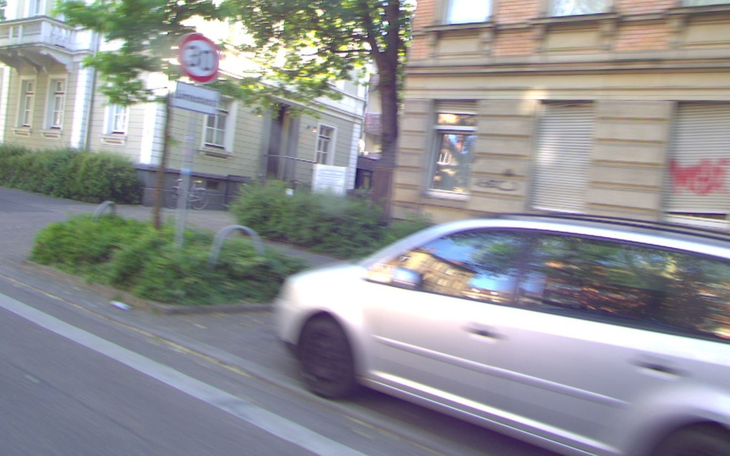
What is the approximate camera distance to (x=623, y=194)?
9179 mm

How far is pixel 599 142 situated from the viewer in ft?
31.1

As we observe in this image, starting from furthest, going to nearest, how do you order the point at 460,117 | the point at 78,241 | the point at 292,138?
the point at 292,138, the point at 460,117, the point at 78,241

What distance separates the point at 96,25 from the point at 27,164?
13.0 m

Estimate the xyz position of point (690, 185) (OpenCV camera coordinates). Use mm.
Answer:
(5643, -703, 8837)

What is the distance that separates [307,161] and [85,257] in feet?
53.0

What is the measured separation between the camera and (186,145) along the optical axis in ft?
59.5

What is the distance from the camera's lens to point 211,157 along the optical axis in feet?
62.6

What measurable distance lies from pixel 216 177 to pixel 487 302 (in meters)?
15.8

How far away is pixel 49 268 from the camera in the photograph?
755 centimetres

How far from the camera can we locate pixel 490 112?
10.6 meters

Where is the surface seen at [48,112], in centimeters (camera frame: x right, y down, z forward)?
(-1184, -419, 2044)

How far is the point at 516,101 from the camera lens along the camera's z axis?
10.4 metres

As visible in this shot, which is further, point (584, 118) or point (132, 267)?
point (584, 118)

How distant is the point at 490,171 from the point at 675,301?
7821 millimetres

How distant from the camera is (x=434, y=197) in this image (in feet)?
38.3

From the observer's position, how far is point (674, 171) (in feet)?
29.4

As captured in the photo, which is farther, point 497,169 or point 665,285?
point 497,169

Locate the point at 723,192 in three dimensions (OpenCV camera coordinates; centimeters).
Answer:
(606, -57, 857)

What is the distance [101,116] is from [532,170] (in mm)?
15313

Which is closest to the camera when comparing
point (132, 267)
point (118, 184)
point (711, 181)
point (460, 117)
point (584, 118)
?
point (132, 267)

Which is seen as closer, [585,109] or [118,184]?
[585,109]

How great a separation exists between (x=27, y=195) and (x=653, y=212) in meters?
17.9
